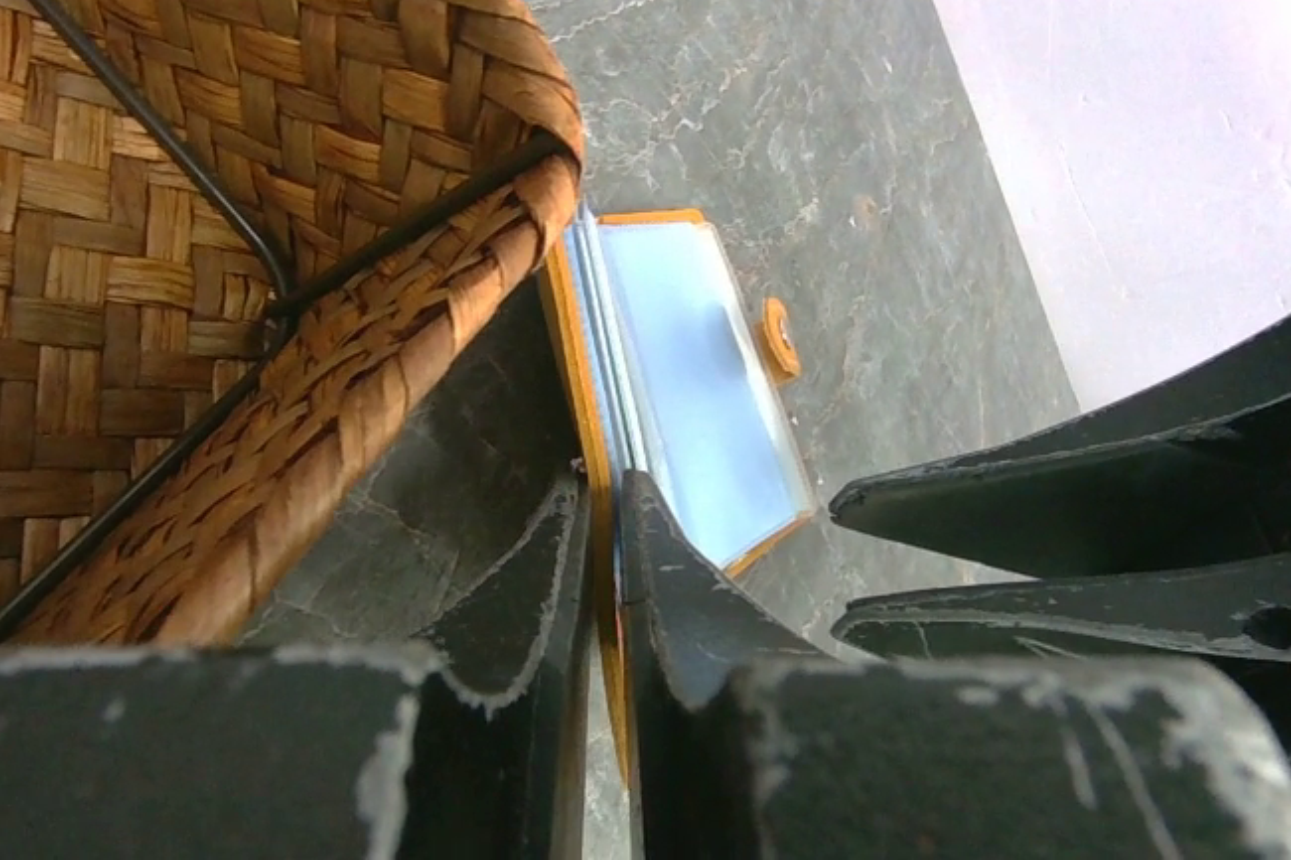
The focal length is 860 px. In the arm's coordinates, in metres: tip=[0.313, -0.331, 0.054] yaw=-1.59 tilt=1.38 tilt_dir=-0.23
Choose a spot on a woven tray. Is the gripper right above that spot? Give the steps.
Woven tray: at (16, 275)
Spot straight below the gripper: (452, 534)
Error right in the image ≈ -0.085 m
Error up in the image ≈ 0.024 m
Image right, in the arm's axes = (cos(yaw), sin(yaw)) = (cos(-1.59), sin(-1.59)) = (-0.019, -1.000)
Image up, in the arm's axes = (-sin(yaw), cos(yaw)) = (1.000, -0.019)
Move = error right · image right + error up · image up = -0.085 · (-0.019, -1.000) + 0.024 · (1.000, -0.019) = (0.026, 0.085) m
New position = tip + move = (0.313, -0.331) + (0.026, 0.085) = (0.339, -0.246) m
Distance to move = √(0.026² + 0.085²) = 0.089 m
Lined up (within 0.02 m)? 0.089 ≥ 0.02, so no
